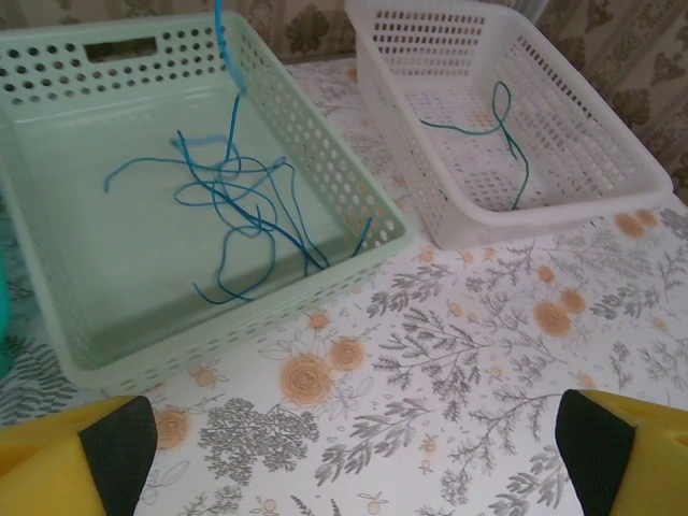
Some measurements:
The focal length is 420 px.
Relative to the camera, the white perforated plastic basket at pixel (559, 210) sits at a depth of 35 cm.
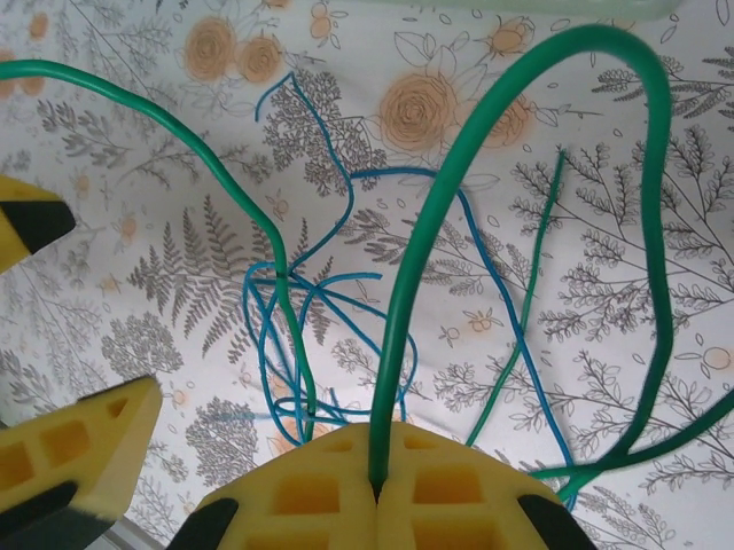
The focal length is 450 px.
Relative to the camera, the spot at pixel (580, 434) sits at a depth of 20 cm.
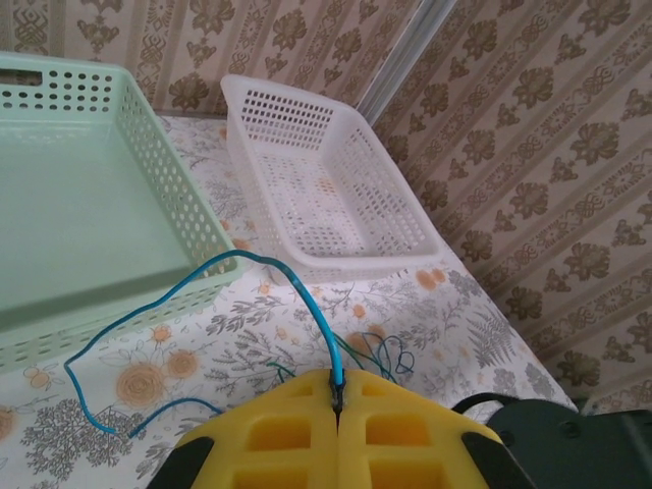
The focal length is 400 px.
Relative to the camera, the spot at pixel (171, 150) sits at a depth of 45 cm.
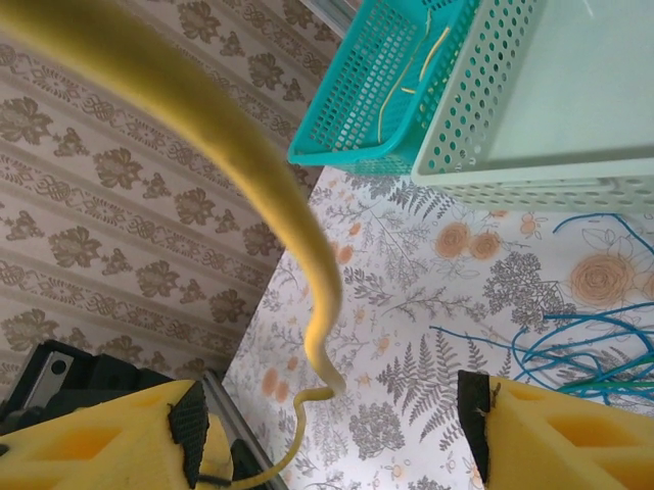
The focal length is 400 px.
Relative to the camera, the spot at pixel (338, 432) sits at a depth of 42 cm.
